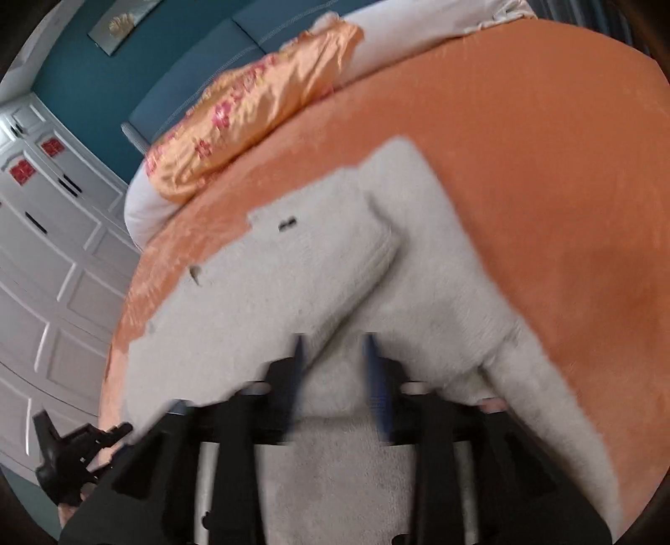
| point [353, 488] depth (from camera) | 0.096m |
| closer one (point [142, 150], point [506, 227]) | point [506, 227] |
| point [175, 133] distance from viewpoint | 0.590m |
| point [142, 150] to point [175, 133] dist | 0.988m |
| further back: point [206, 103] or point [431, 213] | point [206, 103] |
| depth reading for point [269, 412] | 0.071m |
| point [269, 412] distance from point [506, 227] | 0.157m |
